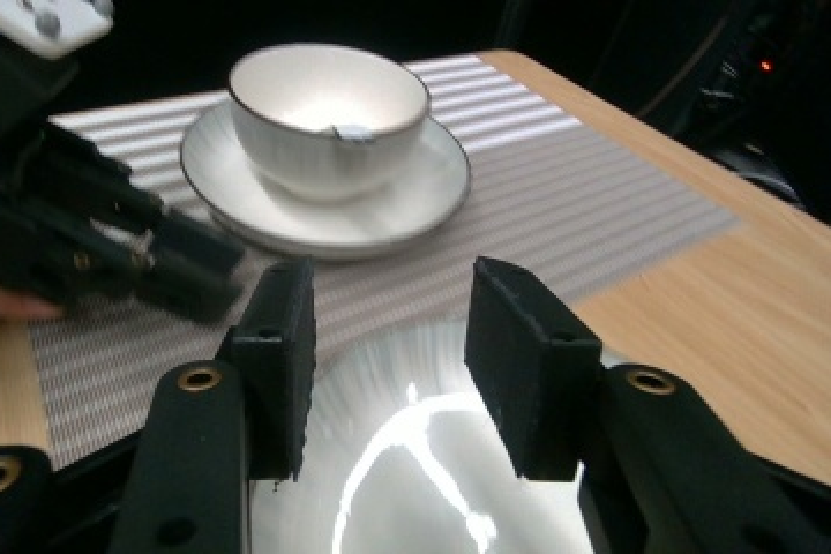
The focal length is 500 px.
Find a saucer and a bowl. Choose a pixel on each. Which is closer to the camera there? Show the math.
Saucer: at (352, 229), depth ≈ 29.8 cm
Bowl: at (331, 102), depth ≈ 33.0 cm
Compare the depths: 29.8 < 33.0
Closer to the camera: saucer
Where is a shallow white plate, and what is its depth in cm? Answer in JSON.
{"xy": [407, 488], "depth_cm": 18.8}
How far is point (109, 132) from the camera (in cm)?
36.1
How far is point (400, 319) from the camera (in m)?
0.262
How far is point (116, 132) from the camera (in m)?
0.362
